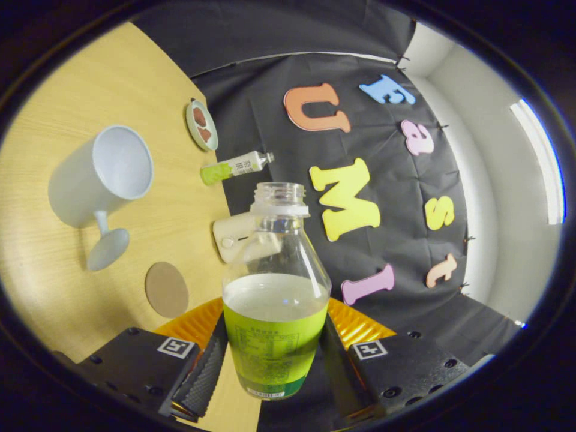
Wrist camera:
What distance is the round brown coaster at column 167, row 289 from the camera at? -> ~246 millimetres
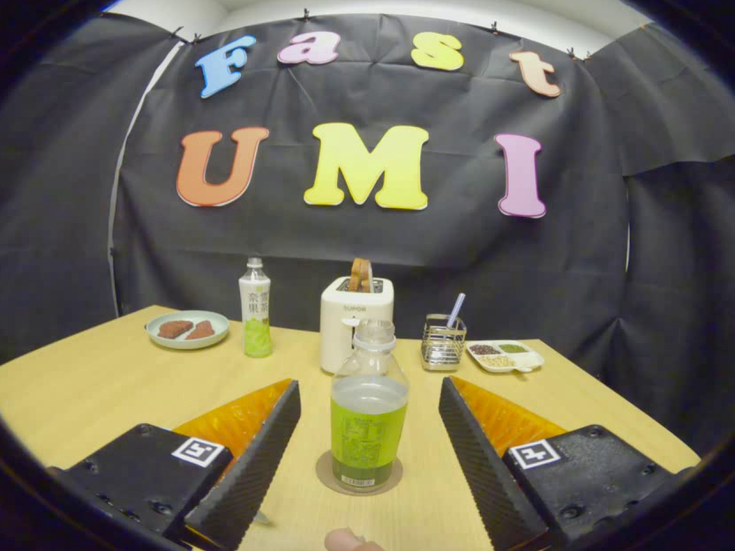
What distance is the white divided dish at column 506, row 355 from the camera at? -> ~542 millimetres
